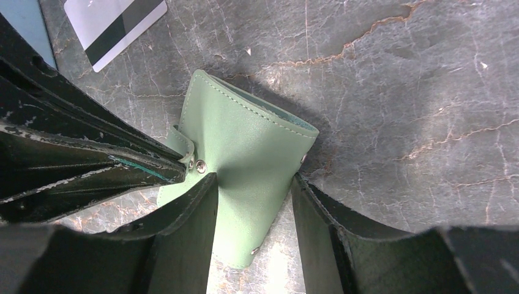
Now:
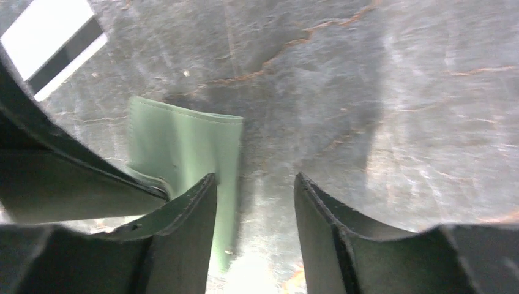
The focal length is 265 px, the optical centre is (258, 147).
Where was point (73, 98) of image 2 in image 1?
[129, 71]
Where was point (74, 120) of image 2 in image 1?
[128, 95]
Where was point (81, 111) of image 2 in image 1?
[135, 85]
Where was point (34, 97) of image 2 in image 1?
[93, 67]
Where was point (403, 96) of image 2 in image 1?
out of view
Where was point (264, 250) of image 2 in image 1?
hidden
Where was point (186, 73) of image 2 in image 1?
[249, 51]
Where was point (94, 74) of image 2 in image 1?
[151, 47]
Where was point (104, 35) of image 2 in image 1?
[164, 4]
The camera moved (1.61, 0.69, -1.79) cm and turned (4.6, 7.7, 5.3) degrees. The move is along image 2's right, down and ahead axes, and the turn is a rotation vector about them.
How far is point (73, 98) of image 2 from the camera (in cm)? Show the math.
In image 1: (129, 71)
Lens distortion: small
With the camera's turn undone = (129, 71) rotated by (-4.6, -7.7, -5.3) degrees = (78, 103)
Disparity in x = 78 − 73 = 5 px, too small to triangulate
Depth by eye ≈ 19.3 cm
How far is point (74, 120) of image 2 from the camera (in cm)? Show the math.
In image 1: (128, 95)
Lens distortion: small
With the camera's turn undone = (128, 95) rotated by (-4.6, -7.7, -5.3) degrees = (79, 128)
Disparity in y = 128 − 120 = 8 px, too small to triangulate
Depth by eye ≈ 19.7 cm
